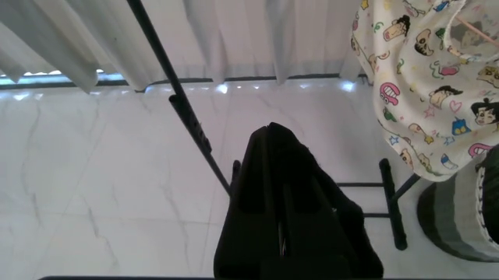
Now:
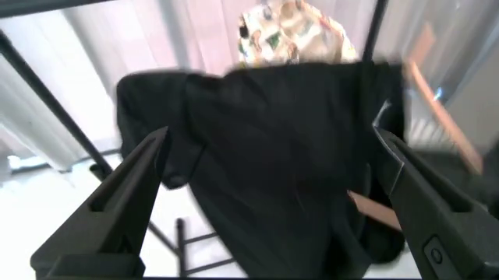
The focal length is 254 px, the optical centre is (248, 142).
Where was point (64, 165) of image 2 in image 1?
[139, 85]
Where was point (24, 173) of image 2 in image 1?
[106, 86]
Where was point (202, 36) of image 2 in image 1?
out of view
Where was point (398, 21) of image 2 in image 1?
out of view
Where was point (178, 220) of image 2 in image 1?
[236, 162]
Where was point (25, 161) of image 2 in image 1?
[108, 76]
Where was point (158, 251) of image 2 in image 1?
[213, 186]
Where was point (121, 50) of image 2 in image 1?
out of view
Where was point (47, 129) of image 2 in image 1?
[128, 48]
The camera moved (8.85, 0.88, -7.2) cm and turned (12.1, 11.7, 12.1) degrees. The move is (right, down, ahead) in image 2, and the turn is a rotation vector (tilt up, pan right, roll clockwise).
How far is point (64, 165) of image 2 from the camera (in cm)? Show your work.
In image 1: (139, 85)
Lens distortion: small
Corrected for the turn = (139, 85) rotated by (-12.1, -11.7, -12.1) degrees = (68, 168)
Parallax in x = 68 - 64 = 4 px, too small to triangulate
Depth by eye ≈ 155.7 cm
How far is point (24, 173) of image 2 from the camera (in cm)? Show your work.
In image 1: (106, 86)
Lens distortion: small
Corrected for the turn = (106, 86) rotated by (-12.1, -11.7, -12.1) degrees = (26, 177)
Parallax in y = 177 - 173 = 4 px, too small to triangulate
Depth by eye ≈ 160.6 cm
